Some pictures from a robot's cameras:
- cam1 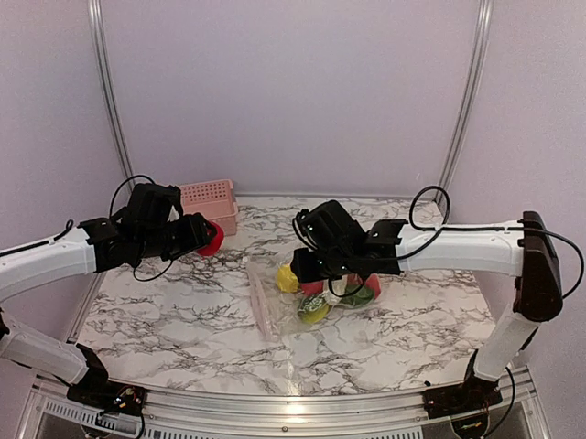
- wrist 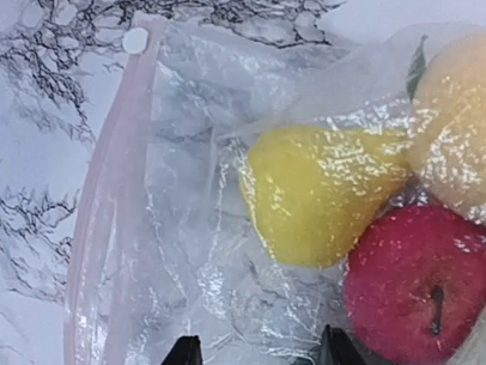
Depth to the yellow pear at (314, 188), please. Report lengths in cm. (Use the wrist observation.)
15.9cm

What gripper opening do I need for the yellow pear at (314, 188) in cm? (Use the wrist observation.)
6.3cm

